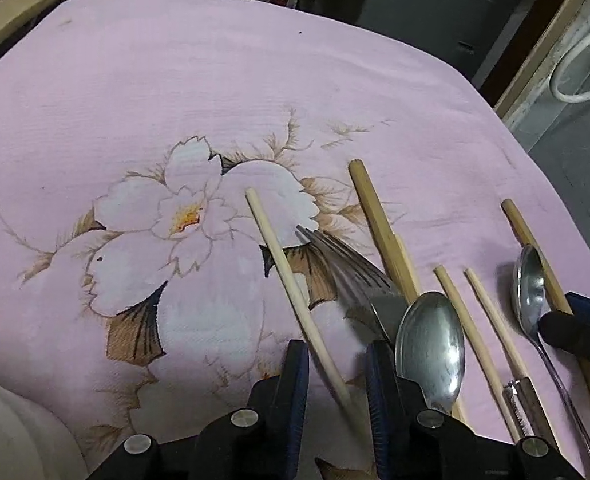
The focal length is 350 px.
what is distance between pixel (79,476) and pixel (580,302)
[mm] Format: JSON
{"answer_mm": 246}
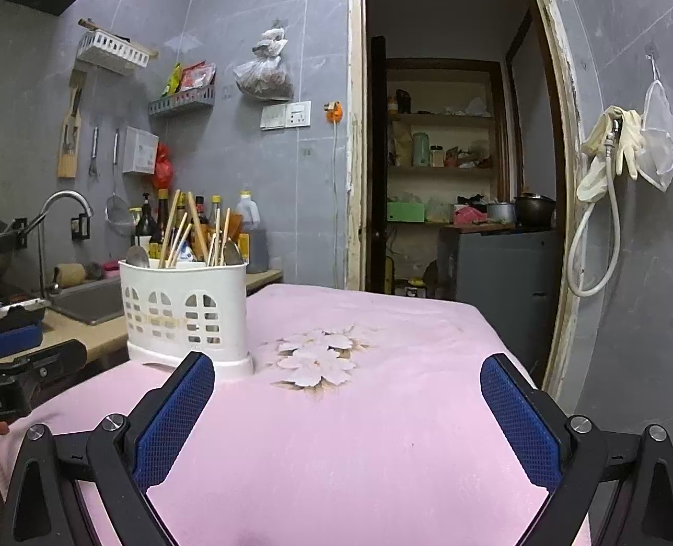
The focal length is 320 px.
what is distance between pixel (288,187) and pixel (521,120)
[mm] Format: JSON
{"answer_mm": 1585}
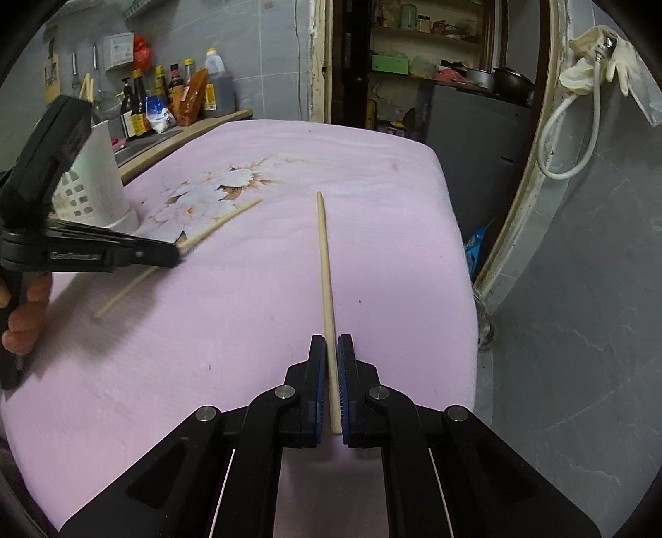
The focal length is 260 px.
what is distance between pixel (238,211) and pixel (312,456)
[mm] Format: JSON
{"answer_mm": 211}
